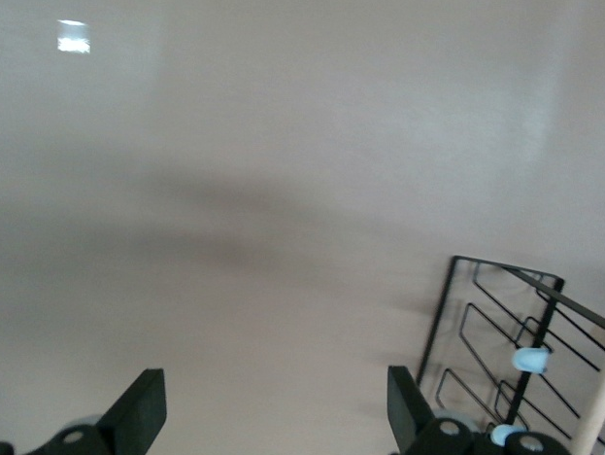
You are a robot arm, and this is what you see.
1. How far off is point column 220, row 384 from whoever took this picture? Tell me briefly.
Approximately 18.8 inches.
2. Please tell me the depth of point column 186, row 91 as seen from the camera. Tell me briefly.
I'd estimate 16.0 inches.
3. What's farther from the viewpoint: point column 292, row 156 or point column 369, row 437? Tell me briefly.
Point column 369, row 437 is the more distant one.
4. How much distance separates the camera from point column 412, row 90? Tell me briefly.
About 15.8 inches.
